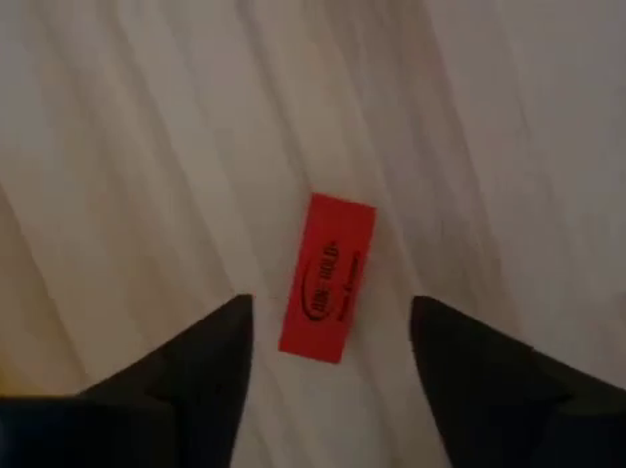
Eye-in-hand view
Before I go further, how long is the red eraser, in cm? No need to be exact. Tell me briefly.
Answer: The length of the red eraser is about 5 centimeters.
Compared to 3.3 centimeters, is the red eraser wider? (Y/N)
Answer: N
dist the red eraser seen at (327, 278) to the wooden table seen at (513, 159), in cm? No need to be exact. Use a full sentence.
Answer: A string stretched from the red eraser to the wooden table would measure 7 centimeters.
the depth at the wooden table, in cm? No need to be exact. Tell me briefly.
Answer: The wooden table sits 13 centimeters from the camera.
